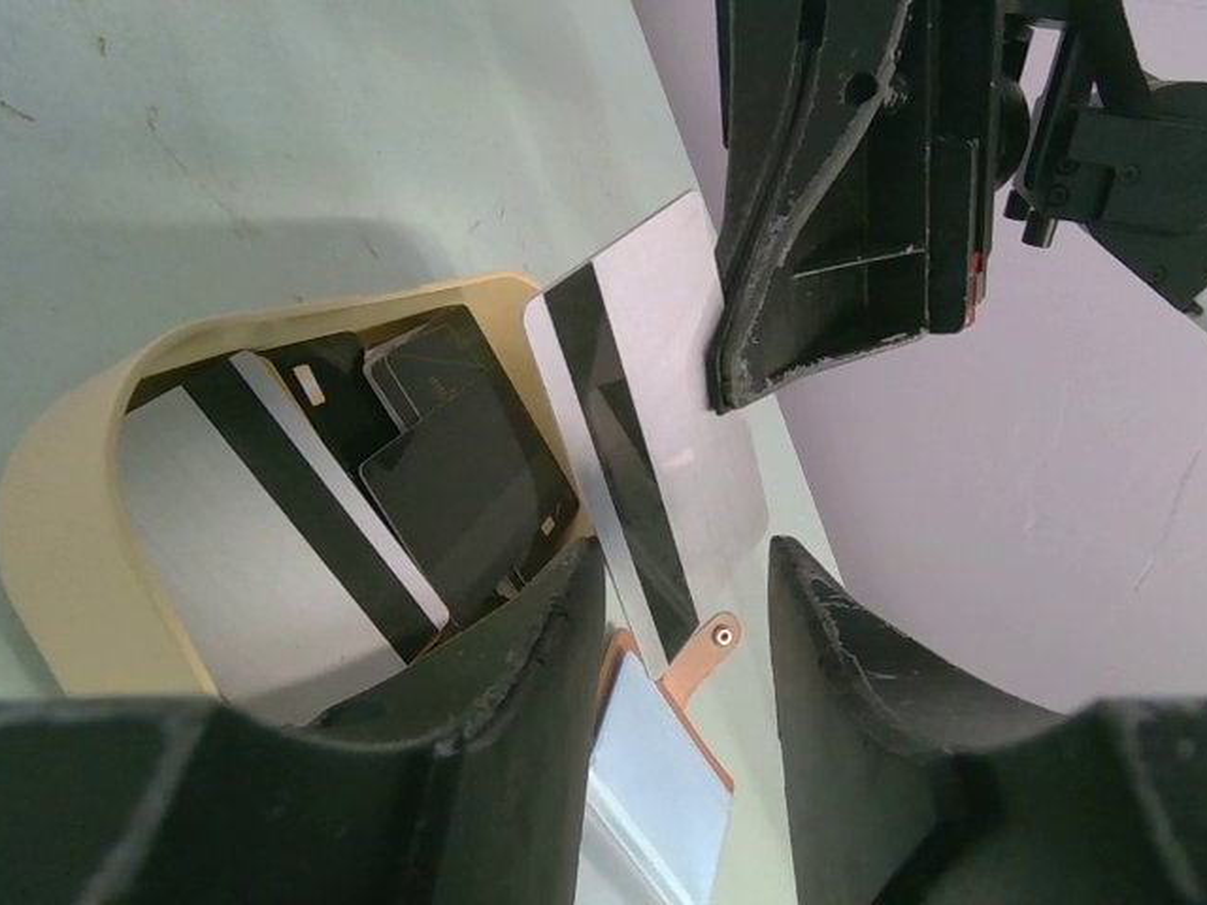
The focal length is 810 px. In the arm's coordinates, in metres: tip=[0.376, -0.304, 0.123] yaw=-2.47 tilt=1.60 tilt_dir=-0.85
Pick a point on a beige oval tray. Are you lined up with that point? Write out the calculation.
Beige oval tray: at (85, 592)
Where the gripper would land if lowered straight down: (307, 674)
Error right in the picture ≈ -0.054 m
Error up in the picture ≈ -0.012 m, after correcting for the viewing angle (in raw pixels, the point is above the landing spot)
Picture right, in the arm's axes = (cos(yaw), sin(yaw)) = (cos(-2.47), sin(-2.47)) = (-0.783, -0.622)
Picture up, in the arm's axes = (-sin(yaw), cos(yaw)) = (0.622, -0.783)
Move = error right × picture right + error up × picture up = -0.054 × (-0.783, -0.622) + (-0.012) × (0.622, -0.783) = (0.035, 0.043) m
New position = tip + move = (0.376, -0.304) + (0.035, 0.043) = (0.411, -0.261) m
Distance to move = √(0.035² + 0.043²) = 0.055 m
Lined up (within 0.02 m)? 0.055 ≥ 0.02, so no
